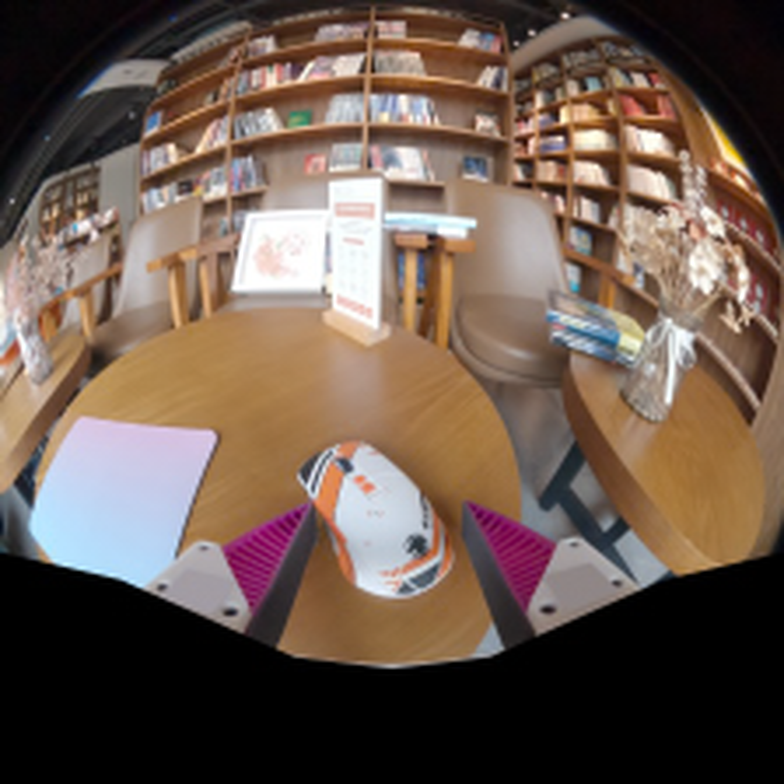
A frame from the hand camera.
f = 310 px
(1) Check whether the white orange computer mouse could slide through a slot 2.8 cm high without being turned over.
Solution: no
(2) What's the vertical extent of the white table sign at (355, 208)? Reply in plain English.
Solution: As it sits, the white table sign at (355, 208) is 20.3 cm tall.
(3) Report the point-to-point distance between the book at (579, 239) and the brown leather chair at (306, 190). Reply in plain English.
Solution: distance from the book at (579, 239) to the brown leather chair at (306, 190) is roughly 244.2 cm
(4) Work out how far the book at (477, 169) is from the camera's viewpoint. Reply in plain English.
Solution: The camera is separated from the book at (477, 169) by 145.8 cm.
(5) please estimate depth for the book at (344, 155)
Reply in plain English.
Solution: The book at (344, 155) appears at a camera distance of 134.2 cm.
